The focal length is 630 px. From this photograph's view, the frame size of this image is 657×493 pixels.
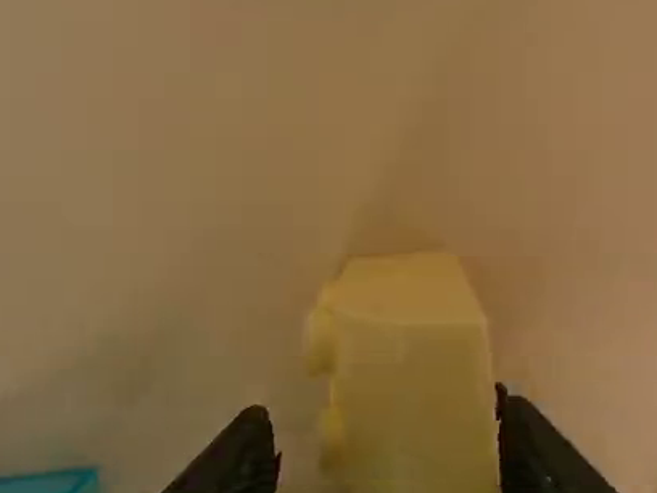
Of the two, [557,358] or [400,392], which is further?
[557,358]

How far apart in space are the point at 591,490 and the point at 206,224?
81mm

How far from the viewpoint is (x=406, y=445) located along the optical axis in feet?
0.282

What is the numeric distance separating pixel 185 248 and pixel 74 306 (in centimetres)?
2.5

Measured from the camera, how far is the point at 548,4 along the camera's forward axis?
0.352ft

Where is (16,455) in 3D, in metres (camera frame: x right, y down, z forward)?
(-0.061, 0.041, 0.132)

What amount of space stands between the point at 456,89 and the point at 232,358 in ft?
0.217

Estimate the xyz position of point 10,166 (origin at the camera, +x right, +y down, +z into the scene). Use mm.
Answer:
(-60, -15, 124)

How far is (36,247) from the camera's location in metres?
0.126

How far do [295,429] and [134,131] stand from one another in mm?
64

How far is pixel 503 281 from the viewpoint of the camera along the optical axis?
116 mm

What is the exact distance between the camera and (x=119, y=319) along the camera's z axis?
0.126 m

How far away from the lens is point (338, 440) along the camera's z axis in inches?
3.60

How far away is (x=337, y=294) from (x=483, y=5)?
0.191 feet

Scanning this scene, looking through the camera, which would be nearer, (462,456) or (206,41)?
(462,456)

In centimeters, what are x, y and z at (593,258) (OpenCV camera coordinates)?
(4.9, 0.2, 11.3)

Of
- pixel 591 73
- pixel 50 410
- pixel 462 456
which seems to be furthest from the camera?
pixel 50 410

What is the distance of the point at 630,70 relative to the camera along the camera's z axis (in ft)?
0.352

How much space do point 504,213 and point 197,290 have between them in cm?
6.0

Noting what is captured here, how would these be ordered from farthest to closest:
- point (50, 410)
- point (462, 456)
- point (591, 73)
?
point (50, 410) > point (591, 73) > point (462, 456)

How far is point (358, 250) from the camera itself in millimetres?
118

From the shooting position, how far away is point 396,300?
9.4cm

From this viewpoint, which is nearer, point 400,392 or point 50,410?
point 400,392
